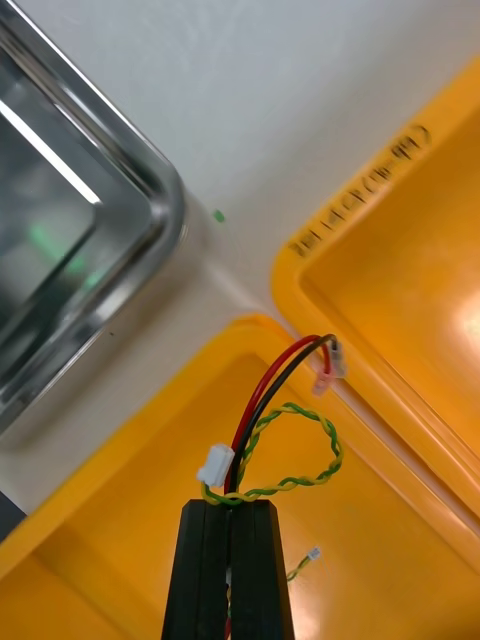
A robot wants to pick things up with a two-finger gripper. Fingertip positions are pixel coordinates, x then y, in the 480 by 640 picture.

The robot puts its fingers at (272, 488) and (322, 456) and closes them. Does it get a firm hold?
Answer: No

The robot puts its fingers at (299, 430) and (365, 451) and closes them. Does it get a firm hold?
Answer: Yes

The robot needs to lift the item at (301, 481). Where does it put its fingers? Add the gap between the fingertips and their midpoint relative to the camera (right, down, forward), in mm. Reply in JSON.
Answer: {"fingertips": [[301, 454], [334, 481]], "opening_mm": 28, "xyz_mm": [57, 98, 259]}

